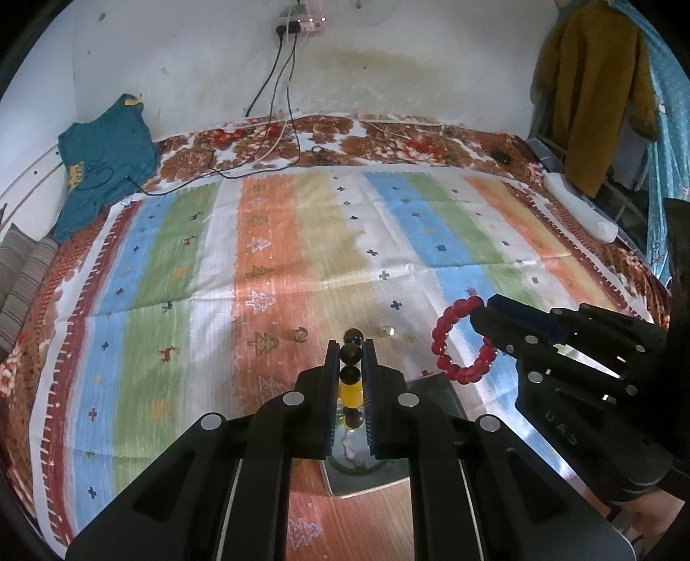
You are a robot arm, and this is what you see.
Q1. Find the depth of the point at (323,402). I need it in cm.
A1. ~8.1 centimeters

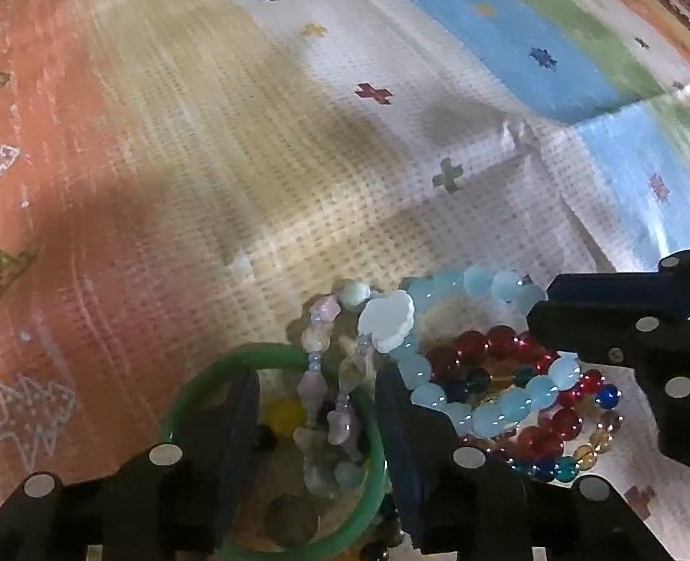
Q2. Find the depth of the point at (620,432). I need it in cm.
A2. ~14.6 centimeters

